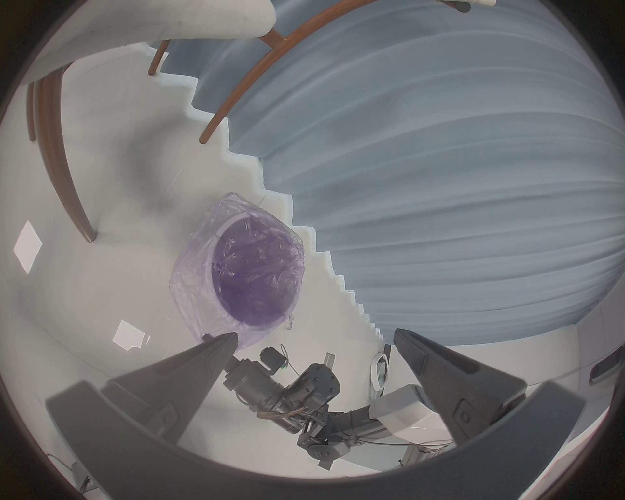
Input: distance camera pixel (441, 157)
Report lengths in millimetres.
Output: 377
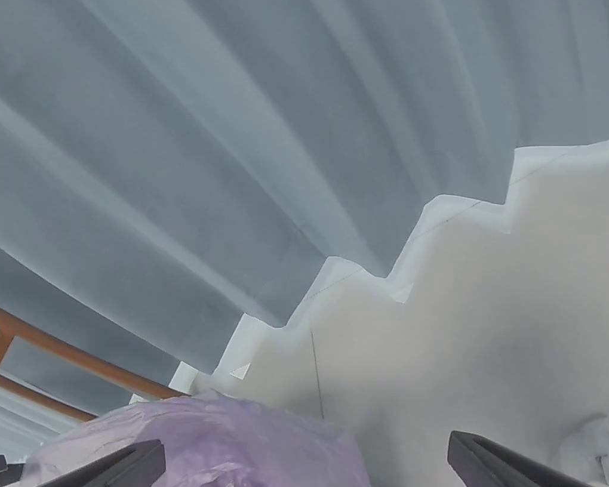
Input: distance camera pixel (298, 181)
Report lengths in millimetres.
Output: 380
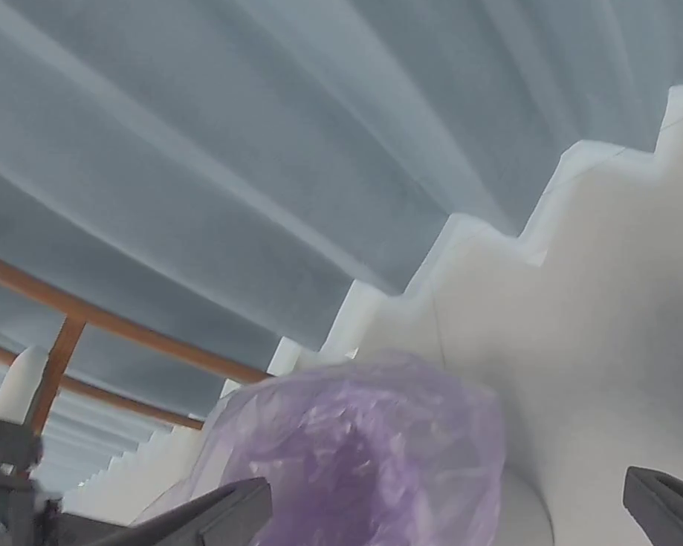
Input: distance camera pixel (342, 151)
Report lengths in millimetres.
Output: 469
